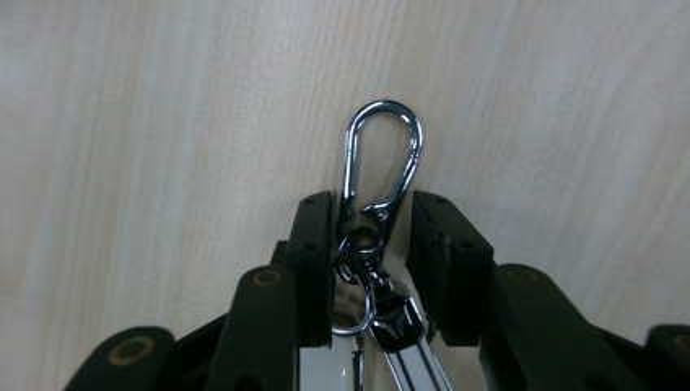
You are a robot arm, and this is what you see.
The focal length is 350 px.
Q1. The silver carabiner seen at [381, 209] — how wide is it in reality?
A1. 1.9 centimeters

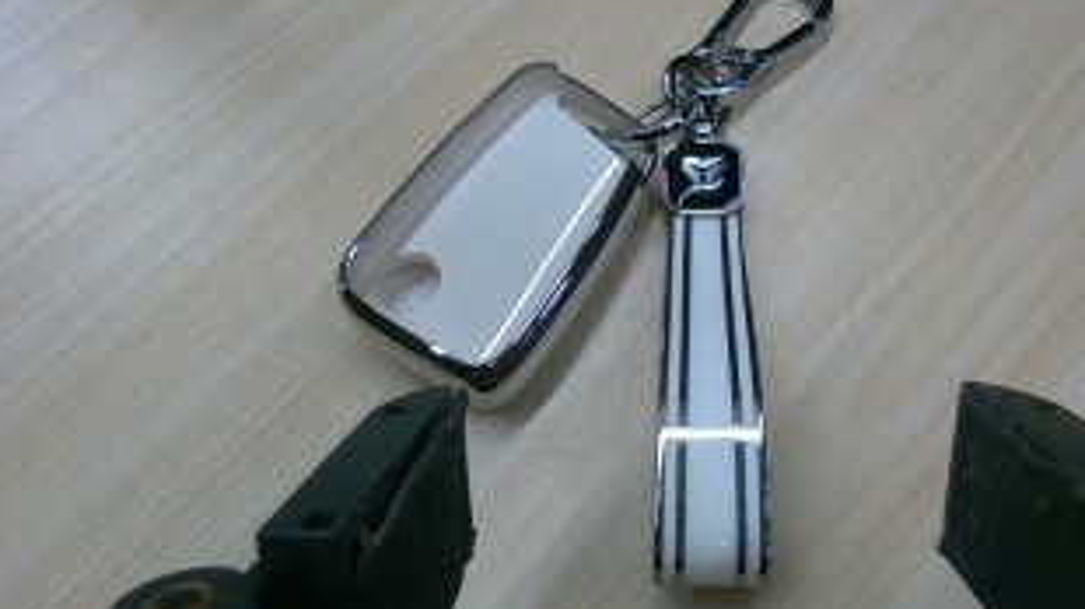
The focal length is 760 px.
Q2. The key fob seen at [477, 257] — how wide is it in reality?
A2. 4.0 centimeters

